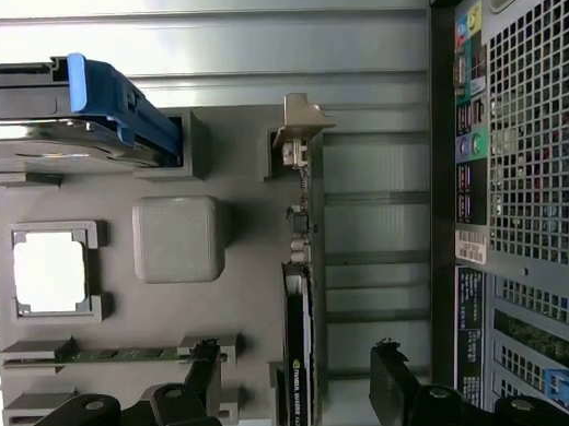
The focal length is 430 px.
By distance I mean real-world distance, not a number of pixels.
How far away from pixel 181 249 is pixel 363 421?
220 millimetres

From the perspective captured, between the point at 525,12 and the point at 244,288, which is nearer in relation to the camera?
the point at 525,12

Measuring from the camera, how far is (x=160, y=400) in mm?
100

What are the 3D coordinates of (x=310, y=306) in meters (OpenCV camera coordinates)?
(0.012, 0.045, 0.204)

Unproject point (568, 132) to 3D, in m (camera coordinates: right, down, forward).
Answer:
(0.114, -0.032, 0.176)

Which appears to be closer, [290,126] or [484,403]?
[290,126]

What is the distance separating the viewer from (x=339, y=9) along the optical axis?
28.3 cm

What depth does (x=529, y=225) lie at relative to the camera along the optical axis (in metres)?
0.202

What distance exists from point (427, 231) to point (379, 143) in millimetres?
66

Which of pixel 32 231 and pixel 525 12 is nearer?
pixel 525 12

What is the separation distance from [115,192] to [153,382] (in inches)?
5.05

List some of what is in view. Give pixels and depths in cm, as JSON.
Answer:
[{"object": "gpu", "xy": [298, 334], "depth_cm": 20.5}]

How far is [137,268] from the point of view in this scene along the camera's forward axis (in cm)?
14.1

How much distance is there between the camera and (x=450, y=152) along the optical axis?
0.894 feet

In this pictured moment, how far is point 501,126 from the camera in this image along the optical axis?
0.221m

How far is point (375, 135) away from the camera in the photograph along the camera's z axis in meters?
0.286

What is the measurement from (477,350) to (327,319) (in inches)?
3.83

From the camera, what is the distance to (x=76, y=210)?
0.901 ft
